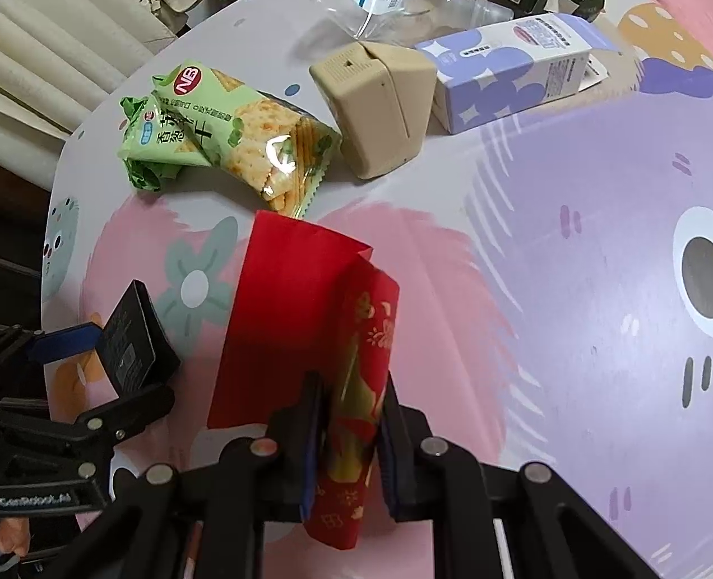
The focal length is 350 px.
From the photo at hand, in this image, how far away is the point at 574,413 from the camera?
110 millimetres

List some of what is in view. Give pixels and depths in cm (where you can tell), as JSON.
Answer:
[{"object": "purple-and-white carton", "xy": [507, 68], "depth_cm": 11.3}, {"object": "red envelope", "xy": [339, 353]}, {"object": "cartoon-printed tablecloth", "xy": [597, 241], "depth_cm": 12.1}, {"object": "beige box", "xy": [378, 101], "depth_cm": 11.1}]

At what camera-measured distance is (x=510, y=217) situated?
134 millimetres

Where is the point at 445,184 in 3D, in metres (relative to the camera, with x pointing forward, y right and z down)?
(0.145, 0.040, -0.047)

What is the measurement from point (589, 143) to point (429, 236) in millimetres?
99

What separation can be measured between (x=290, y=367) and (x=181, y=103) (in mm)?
137

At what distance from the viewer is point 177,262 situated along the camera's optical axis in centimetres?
18.0

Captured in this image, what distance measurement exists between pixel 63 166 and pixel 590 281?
49.5 cm

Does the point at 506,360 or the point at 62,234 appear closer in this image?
the point at 506,360

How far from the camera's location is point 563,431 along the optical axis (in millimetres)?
110

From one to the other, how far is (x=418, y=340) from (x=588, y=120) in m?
0.144

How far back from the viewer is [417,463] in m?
0.073

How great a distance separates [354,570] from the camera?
0.118 meters

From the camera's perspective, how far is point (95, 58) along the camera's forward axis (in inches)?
13.25

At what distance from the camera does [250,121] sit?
144 millimetres

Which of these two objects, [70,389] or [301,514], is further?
[70,389]

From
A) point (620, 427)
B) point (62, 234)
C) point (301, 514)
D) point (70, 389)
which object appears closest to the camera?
point (301, 514)

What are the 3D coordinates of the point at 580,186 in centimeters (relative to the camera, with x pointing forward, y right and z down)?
(12.7, 10.2, -4.6)
